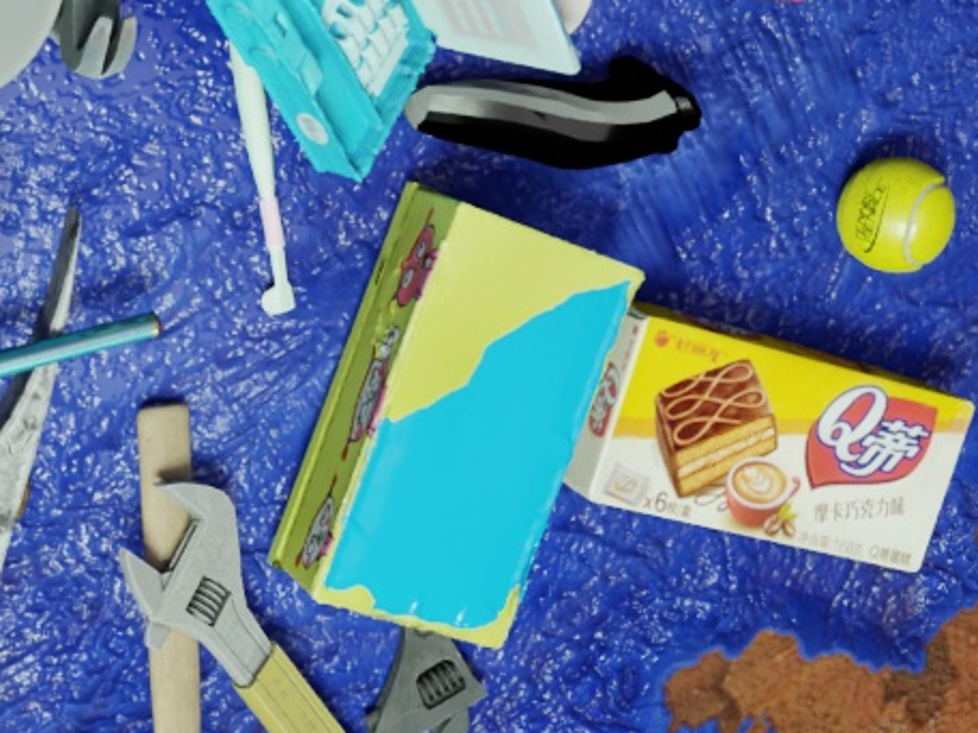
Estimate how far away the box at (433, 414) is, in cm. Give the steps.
Edges: (527, 226), (377, 617)
True size: about 22.1 cm
Size in the image = sqrt((527 - 377)^2 + (617 - 226)^2) = 419 px
Focal length: about 1970 px
Distance = focal length * true size / size in the image = 1970 * 22.1 / 419 = 103.9 cm
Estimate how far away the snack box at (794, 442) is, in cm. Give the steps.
Edges: (594, 400), (947, 491)
True size: about 20.9 cm
Size in the image = sqrt((947 - 594)^2 + (491 - 400)^2) = 365 px
Distance = focal length * true size / size in the image = 1970 * 20.9 / 365 = 112.8 cm
